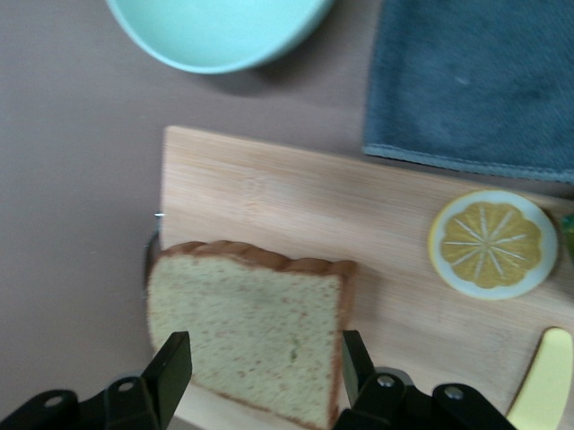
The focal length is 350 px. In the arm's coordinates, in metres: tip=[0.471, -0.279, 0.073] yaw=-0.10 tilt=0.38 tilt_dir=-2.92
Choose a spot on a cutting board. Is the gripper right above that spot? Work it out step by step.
Cutting board: pixel (293, 202)
Where the gripper would land: (298, 298)
Offset right in the picture ≈ -0.008 m
Offset up in the picture ≈ 0.054 m
Picture right, in the arm's axes = (cos(yaw), sin(yaw)) = (cos(-0.10), sin(-0.10)) = (0.995, -0.100)
Picture up, in the arm's axes = (-sin(yaw), cos(yaw)) = (0.100, 0.995)
Move = offset right * picture right + offset up * picture up = -0.008 * (0.995, -0.100) + 0.054 * (0.100, 0.995) = (-0.003, 0.055) m
Goal = tip + move = (0.471, -0.279) + (-0.003, 0.055) = (0.468, -0.224) m
Distance to move = sqrt((-0.003)^2 + 0.055^2) = 0.055 m
Lined up (within 0.02 m)? 0.055 >= 0.02, so no
